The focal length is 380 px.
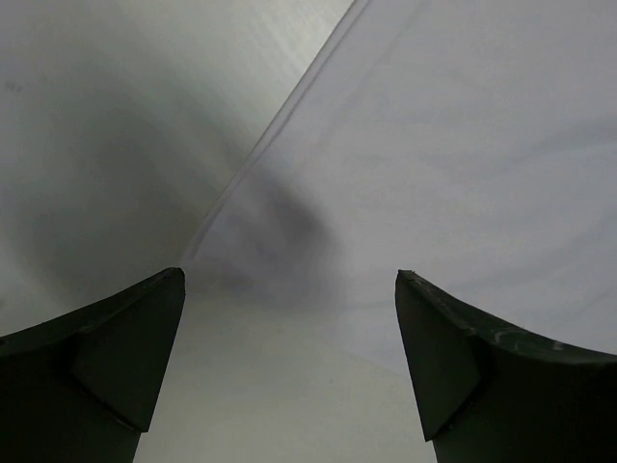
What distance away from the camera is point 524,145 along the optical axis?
20.1 centimetres

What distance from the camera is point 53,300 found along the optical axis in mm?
189

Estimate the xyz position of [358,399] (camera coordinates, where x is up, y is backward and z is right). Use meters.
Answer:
(-0.112, -0.256, 0.039)

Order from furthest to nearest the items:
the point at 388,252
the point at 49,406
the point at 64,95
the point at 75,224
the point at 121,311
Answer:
the point at 388,252
the point at 75,224
the point at 64,95
the point at 121,311
the point at 49,406

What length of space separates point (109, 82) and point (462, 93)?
161mm

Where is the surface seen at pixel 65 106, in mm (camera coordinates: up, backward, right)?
(54, -156, -99)

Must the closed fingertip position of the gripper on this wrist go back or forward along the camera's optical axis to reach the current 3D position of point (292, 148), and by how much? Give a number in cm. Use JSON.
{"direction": "forward", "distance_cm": 3.1}

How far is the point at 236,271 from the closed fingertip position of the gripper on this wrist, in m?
0.059

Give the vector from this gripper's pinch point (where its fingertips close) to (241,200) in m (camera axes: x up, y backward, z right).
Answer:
(0.034, -0.036, -0.024)

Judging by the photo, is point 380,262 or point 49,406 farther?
point 380,262

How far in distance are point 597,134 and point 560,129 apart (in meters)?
0.024

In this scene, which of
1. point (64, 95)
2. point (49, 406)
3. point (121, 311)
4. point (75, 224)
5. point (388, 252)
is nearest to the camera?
point (49, 406)

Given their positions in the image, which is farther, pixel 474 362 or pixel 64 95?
pixel 64 95

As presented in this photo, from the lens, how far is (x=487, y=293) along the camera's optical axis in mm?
237

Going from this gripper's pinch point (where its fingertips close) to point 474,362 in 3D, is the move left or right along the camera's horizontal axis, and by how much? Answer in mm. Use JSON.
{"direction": "right", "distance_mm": 42}

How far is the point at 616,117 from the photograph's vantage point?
0.667ft

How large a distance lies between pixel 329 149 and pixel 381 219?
1.91 inches

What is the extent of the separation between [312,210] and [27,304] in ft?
0.496

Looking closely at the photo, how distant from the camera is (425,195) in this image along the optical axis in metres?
0.202

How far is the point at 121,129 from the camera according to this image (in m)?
0.164

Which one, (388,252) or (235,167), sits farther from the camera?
(388,252)

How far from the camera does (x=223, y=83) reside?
16.4 centimetres

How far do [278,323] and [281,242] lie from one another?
0.051 metres

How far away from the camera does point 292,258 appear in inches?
8.02

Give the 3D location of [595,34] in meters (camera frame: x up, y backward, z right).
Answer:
(0.098, -0.183, 0.144)

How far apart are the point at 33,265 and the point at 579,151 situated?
0.292 meters

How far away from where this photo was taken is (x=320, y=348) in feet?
0.761
